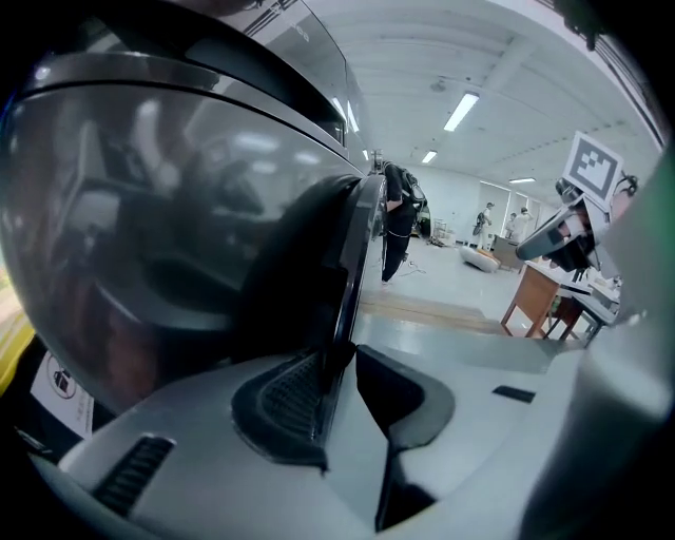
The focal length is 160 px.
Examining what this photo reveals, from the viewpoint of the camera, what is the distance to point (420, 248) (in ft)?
12.995

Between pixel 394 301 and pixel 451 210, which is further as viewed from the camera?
pixel 451 210

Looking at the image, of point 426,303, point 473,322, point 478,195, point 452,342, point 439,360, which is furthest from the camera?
point 478,195

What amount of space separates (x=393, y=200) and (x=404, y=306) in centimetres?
96.1

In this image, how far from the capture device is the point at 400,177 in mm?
1343

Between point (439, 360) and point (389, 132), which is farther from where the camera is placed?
point (389, 132)

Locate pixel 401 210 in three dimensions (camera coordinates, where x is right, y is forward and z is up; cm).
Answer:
(62.3, 146.8, 59.4)

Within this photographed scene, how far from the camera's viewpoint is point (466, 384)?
0.497 m

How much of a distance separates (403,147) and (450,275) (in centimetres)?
388.8

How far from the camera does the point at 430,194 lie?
4858mm

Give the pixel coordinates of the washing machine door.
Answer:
(347, 275)

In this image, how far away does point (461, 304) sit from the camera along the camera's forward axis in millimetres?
1608

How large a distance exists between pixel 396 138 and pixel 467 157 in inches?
85.92

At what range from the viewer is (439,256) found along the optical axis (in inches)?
133.45

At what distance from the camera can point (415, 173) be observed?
4766 millimetres

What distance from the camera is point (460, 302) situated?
1.652 meters

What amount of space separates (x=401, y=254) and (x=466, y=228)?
17.117ft

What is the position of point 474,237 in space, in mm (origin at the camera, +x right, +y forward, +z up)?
(5008, 4772, 1190)
